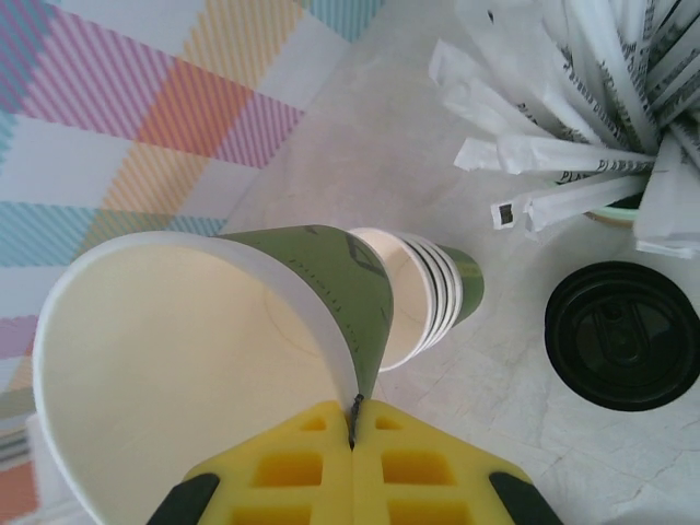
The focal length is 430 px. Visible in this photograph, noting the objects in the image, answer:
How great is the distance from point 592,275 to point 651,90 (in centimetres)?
12.6

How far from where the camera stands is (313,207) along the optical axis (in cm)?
48.4

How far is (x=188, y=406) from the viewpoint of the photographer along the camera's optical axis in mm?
142

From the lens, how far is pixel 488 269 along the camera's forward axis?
0.377 metres

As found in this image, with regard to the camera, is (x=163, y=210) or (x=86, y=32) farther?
(x=163, y=210)

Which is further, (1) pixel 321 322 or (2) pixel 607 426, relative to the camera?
(2) pixel 607 426

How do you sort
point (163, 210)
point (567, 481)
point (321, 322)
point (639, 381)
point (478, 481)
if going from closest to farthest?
point (478, 481) < point (321, 322) < point (639, 381) < point (567, 481) < point (163, 210)

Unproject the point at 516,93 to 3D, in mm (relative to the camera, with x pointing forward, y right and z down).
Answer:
(170, 69, -68)

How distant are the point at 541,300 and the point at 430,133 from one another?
181 millimetres

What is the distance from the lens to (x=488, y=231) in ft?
1.236

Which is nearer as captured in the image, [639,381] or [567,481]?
[639,381]

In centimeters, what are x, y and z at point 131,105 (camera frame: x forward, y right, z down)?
(36.3, -18.1, -13.5)

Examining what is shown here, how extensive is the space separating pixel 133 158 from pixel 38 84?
103 mm

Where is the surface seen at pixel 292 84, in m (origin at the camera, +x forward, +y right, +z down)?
(0.446, -0.054, -0.187)

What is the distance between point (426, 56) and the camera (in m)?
0.405

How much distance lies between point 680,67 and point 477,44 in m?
0.105

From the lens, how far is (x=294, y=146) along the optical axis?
0.497 m

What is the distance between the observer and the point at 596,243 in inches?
13.01

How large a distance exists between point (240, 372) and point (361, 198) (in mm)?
315

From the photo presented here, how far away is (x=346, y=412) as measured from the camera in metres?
0.084

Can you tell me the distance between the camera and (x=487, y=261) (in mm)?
378

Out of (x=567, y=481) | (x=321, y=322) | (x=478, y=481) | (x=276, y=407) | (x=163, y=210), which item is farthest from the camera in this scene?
(x=163, y=210)

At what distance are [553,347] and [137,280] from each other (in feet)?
0.931
